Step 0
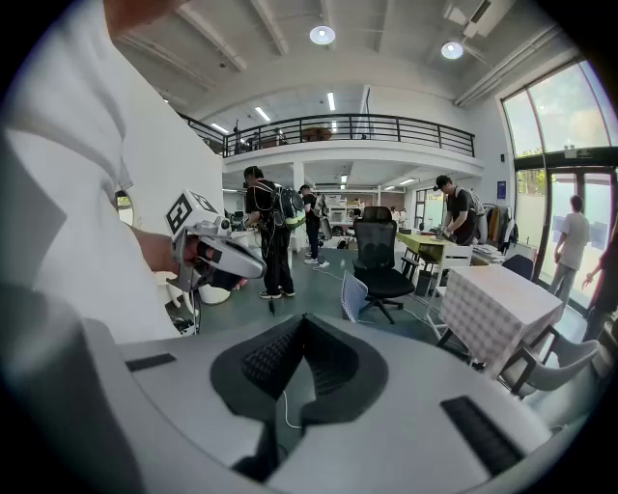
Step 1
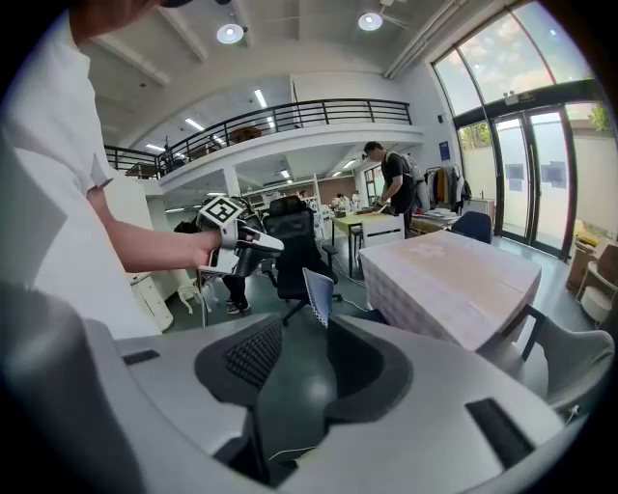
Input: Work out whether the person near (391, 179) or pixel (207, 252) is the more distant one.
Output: person near (391, 179)
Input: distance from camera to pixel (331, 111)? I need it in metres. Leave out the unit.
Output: 2.95
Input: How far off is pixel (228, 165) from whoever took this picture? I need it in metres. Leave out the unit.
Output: 3.11
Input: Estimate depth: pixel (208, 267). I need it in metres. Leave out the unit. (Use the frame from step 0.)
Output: 0.22
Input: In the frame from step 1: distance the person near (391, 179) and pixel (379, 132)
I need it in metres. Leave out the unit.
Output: 2.64
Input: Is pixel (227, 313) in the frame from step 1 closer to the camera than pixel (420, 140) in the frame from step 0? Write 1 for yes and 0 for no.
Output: 1
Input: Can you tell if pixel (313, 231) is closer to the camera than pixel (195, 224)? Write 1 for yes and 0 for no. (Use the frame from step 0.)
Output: 0
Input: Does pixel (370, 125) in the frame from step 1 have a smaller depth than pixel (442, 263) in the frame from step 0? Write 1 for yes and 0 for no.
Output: 0
